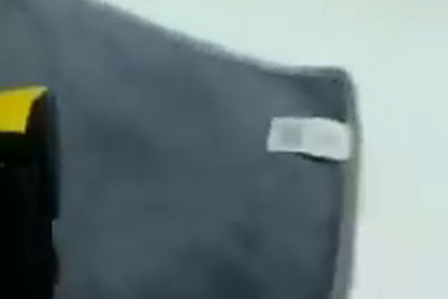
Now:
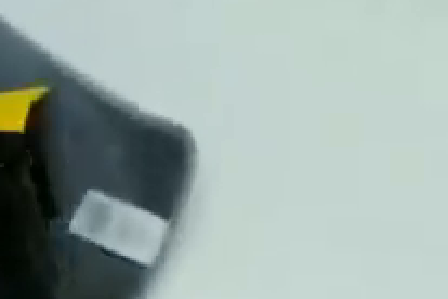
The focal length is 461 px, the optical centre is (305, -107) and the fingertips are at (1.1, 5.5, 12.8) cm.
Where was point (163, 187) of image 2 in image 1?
[339, 103]
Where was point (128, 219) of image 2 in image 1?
[320, 129]
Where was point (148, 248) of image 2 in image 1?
[344, 147]
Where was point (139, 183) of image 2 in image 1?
[316, 106]
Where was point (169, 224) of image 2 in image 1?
[352, 130]
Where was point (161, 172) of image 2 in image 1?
[331, 94]
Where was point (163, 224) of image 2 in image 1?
[349, 130]
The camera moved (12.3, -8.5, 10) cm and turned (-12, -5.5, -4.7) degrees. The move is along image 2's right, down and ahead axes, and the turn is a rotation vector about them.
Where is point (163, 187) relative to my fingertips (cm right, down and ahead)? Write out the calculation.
Same point in image 1: (339, 103)
Lens distortion: too large to triangulate
Depth ≈ 21.7 cm
Right of the camera ≈ -8.2 cm
Down from the camera ≈ 17.0 cm
Offset = (right, down, depth) − fingertips = (-8.2, 17.0, 21.7) − (1.1, 5.5, 12.8) = (-9.3, 11.5, 8.9) cm
Between the fingers? no
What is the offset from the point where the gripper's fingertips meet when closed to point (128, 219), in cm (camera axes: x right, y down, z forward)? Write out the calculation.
Same point in image 1: (320, 129)
Lens distortion: too large to triangulate
Depth ≈ 19.1 cm
Right of the camera ≈ -9.7 cm
Down from the camera ≈ 17.9 cm
Offset = (right, down, depth) − fingertips = (-9.7, 17.9, 19.1) − (1.1, 5.5, 12.8) = (-10.8, 12.4, 6.3) cm
Between the fingers? no
